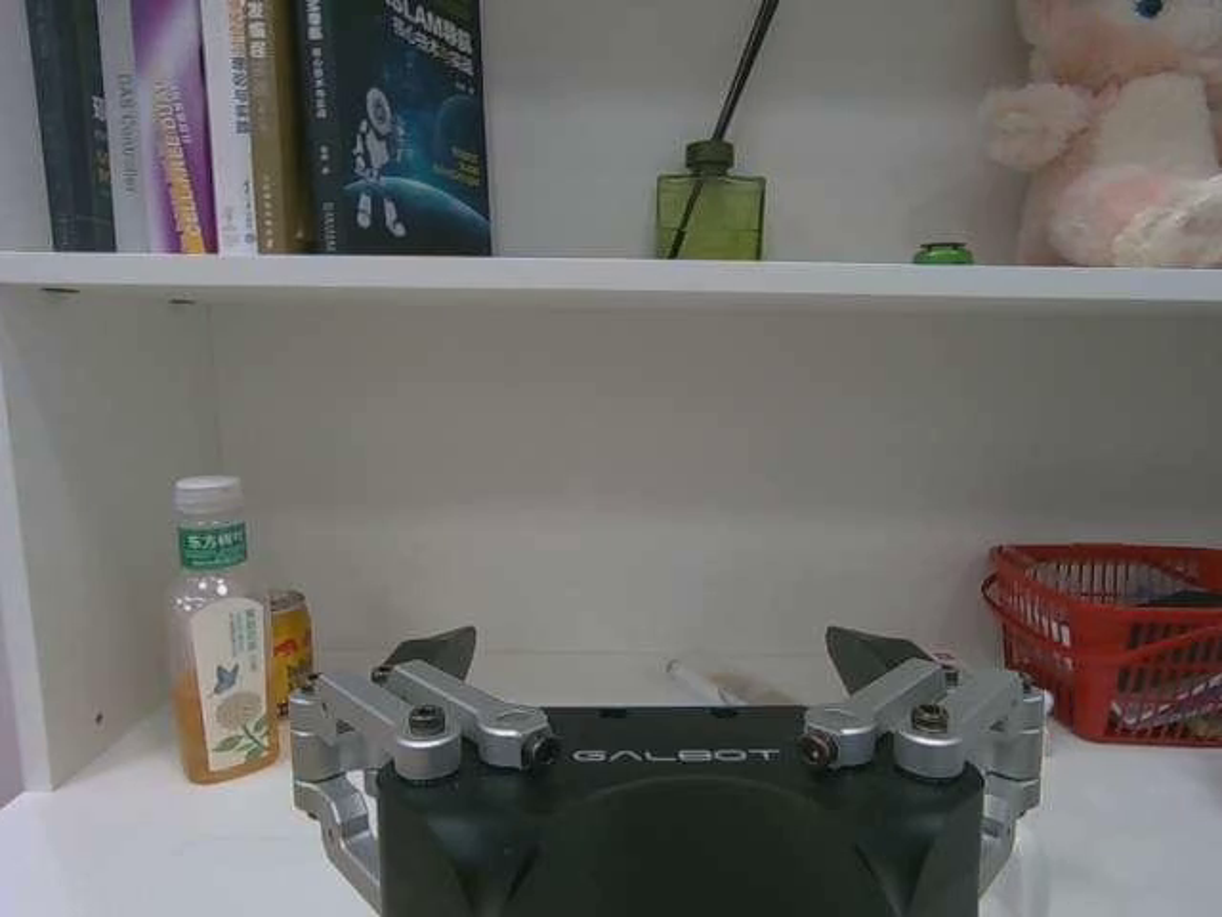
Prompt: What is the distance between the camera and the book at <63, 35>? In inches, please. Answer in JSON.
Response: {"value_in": 17.9}

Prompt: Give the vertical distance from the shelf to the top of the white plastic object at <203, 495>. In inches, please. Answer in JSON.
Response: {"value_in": 7.7}

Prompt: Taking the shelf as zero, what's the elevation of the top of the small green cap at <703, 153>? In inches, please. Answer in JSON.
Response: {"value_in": 17.4}

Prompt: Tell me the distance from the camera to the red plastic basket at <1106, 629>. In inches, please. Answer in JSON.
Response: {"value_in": 20.7}

